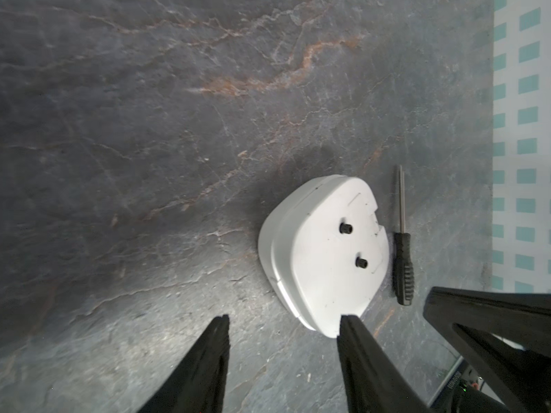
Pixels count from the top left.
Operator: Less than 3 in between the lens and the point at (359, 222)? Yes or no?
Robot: no
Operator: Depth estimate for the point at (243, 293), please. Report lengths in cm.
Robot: 15.5 cm, roughly.
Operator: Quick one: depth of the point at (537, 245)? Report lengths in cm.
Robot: The point at (537, 245) sits about 48.4 cm away.
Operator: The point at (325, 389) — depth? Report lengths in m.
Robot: 0.205 m from the camera.
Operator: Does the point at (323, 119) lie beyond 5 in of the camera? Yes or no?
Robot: yes
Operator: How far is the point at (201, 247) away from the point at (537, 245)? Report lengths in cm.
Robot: Looks like 70.2 cm.
